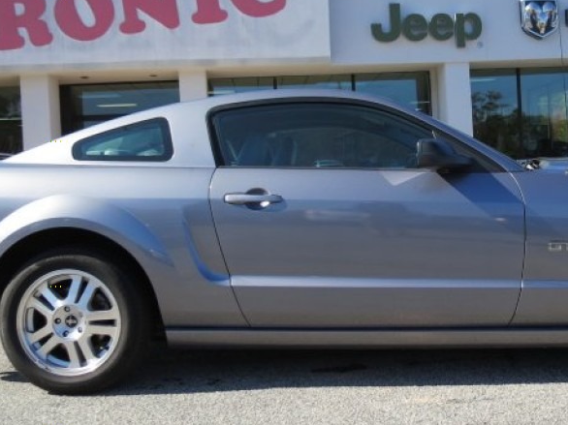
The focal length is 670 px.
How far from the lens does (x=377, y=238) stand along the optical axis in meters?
3.40

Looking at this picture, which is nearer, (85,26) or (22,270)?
(22,270)

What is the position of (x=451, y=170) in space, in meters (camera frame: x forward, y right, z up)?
(3.41, 0.87, 0.22)

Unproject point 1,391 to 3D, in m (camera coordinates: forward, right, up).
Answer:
(3.92, -1.54, -0.98)

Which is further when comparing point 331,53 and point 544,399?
point 331,53

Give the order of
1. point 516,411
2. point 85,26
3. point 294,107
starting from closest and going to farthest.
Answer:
point 516,411
point 294,107
point 85,26

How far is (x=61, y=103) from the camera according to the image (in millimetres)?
16816

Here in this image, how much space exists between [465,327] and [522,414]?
0.51m

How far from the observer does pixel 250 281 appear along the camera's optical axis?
11.5 ft

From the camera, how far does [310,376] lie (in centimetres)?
382

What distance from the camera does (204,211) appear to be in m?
3.53

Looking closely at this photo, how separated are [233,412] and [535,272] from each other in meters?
1.67

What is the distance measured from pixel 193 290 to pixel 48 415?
0.91m

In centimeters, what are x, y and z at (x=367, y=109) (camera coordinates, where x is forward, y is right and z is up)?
(366, 47, 57)

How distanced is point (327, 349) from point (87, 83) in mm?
13952

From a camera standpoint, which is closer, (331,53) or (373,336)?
(373,336)

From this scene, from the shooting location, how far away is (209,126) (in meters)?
3.75

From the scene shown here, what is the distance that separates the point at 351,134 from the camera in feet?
12.0

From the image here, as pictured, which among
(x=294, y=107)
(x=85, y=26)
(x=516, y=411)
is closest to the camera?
(x=516, y=411)

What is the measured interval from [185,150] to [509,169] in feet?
5.74

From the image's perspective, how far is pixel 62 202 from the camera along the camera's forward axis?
3650 millimetres

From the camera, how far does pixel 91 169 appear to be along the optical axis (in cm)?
374

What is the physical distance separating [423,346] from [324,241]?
751 millimetres
